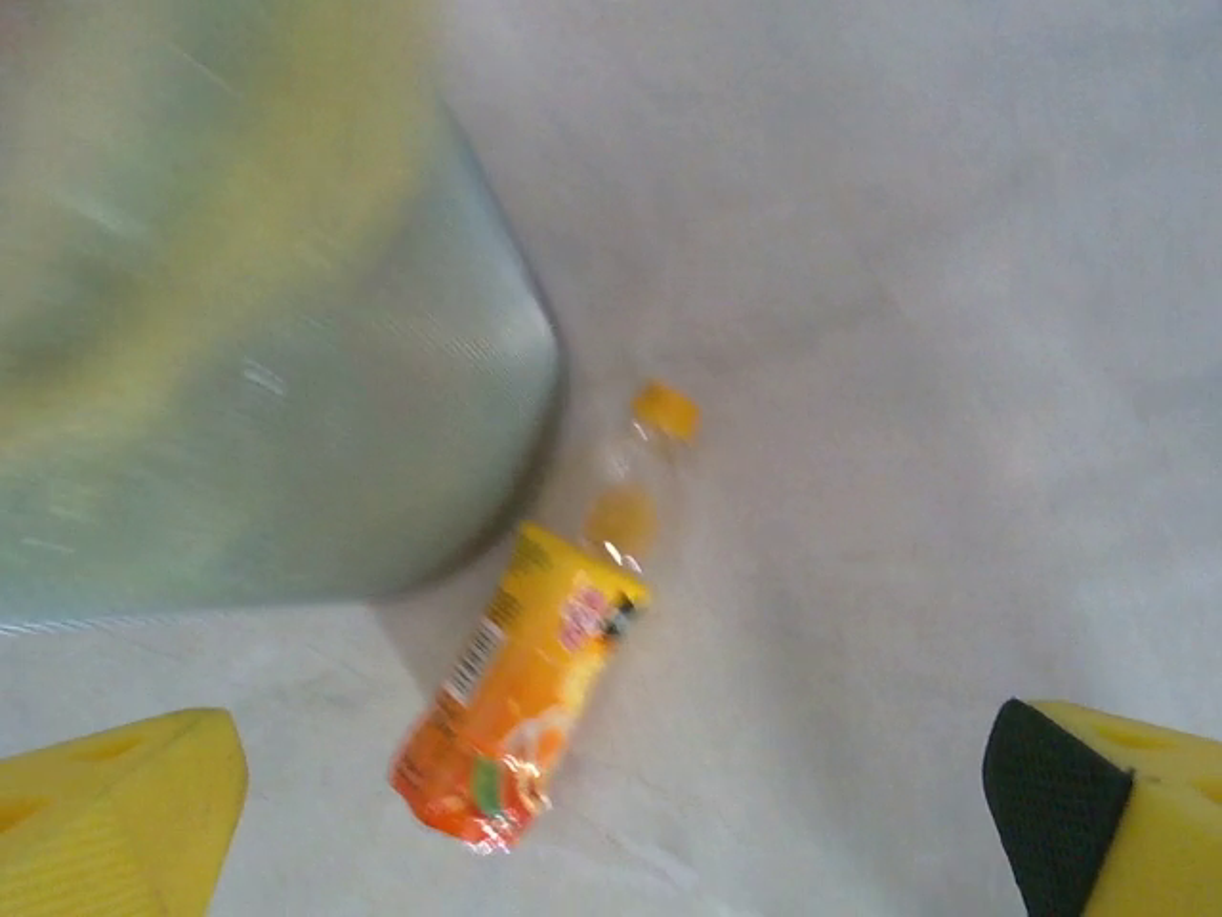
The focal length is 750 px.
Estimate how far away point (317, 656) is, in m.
0.382
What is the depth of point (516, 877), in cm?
34.0
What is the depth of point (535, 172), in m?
0.415
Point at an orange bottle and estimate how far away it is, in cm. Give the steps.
Position in the image: (526, 707)
Edges: (444, 829), (684, 397)
Size in the image = sqrt((684 - 444)^2 + (829 - 397)^2) = 494 px
True size ≈ 20.2 cm
Depth = focal length * true size / size in the image = 750 * 20.2 / 494 = 30.7 cm
